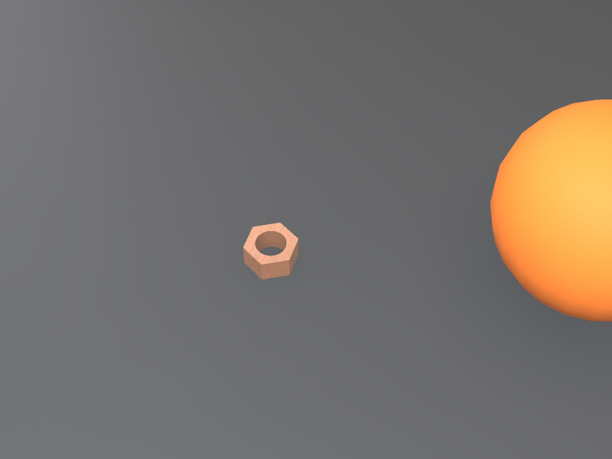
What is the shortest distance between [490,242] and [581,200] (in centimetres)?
7.7

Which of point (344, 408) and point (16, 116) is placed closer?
point (344, 408)

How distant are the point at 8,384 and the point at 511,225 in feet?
0.624

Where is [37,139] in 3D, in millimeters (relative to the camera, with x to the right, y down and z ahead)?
(-120, -40, 426)

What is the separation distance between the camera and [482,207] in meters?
0.402

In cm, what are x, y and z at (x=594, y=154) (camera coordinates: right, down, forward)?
(9.7, -2.5, 32.0)

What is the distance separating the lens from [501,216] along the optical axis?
0.343 metres

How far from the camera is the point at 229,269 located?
15.01 inches

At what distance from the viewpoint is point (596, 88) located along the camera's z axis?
0.449 m

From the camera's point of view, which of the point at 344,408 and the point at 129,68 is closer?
the point at 344,408

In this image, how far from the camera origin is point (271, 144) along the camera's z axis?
0.425 metres

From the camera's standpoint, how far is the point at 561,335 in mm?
363

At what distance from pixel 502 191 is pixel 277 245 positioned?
0.096 meters

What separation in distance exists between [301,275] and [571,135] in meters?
0.118

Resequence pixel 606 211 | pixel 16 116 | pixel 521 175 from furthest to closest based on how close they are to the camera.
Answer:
1. pixel 16 116
2. pixel 521 175
3. pixel 606 211

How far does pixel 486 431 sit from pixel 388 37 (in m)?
0.215

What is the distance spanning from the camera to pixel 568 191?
319 millimetres

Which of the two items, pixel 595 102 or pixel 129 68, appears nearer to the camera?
pixel 595 102

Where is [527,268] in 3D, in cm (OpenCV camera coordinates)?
(7.8, 1.4, 33.7)

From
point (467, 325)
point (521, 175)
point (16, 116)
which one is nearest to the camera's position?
point (521, 175)

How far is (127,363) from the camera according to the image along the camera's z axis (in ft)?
1.161

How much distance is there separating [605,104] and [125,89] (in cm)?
22.0

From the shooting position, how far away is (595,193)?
315 mm
